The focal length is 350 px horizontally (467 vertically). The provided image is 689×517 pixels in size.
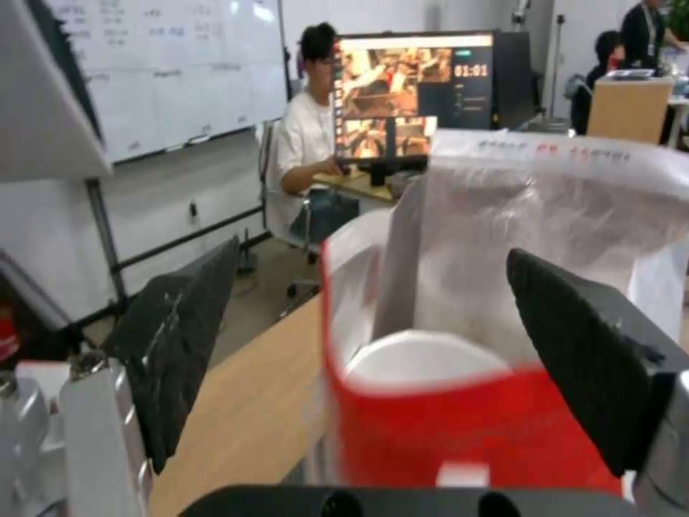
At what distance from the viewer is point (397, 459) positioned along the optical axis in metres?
0.19

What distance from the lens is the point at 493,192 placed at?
441 millimetres

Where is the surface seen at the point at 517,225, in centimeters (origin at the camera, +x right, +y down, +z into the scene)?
(22.4, -3.3, 44.1)

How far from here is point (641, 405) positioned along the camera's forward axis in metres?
0.07

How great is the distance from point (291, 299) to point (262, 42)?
1.63 metres

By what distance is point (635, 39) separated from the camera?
3.06 metres

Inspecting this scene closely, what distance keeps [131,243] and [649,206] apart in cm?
282.4

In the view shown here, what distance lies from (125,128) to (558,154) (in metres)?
2.56

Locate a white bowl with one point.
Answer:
(423, 358)

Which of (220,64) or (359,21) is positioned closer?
(220,64)

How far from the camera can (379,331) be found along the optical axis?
1.436 feet

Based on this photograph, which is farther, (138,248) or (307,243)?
(138,248)

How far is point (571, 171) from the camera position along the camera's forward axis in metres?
0.39

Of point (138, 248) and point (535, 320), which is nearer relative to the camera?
point (535, 320)

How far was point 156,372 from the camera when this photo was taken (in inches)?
3.18

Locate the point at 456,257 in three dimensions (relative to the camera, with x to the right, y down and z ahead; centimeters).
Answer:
(15.5, -0.3, 47.3)

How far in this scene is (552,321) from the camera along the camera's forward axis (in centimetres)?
10.1

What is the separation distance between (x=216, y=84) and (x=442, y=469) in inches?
114.05
